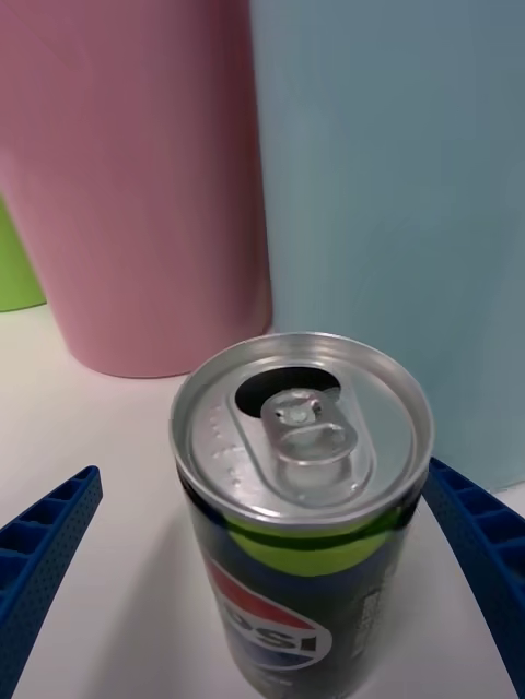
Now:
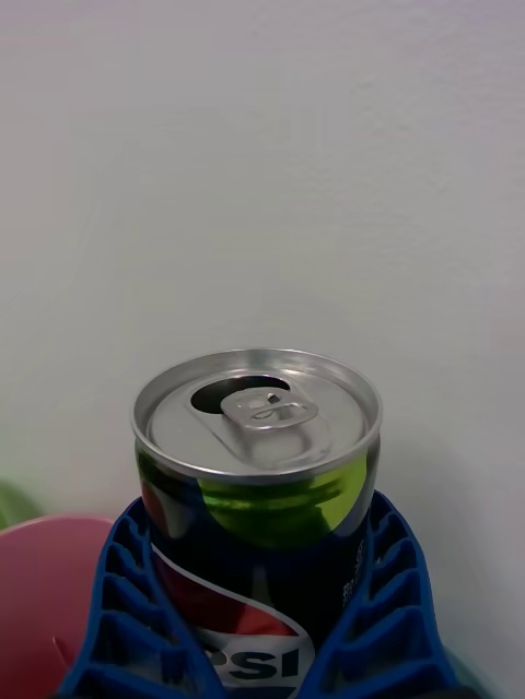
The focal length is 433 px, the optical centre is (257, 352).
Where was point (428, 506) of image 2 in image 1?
out of view
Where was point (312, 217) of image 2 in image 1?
out of view
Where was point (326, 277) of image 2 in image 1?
out of view
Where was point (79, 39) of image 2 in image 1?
out of view
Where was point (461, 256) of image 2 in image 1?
out of view
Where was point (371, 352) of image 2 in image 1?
out of view
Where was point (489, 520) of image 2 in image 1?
out of view
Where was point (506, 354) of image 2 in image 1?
out of view
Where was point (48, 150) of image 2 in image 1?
out of view
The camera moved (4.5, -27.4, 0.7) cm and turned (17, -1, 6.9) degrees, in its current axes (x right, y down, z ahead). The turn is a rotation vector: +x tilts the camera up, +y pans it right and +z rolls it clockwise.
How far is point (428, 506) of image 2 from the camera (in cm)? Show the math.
In image 1: out of view, so can't triangulate
Depth by eye: about 19.2 cm
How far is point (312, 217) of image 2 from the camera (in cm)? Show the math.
In image 1: out of view, so can't triangulate
Depth by eye: about 16.9 cm
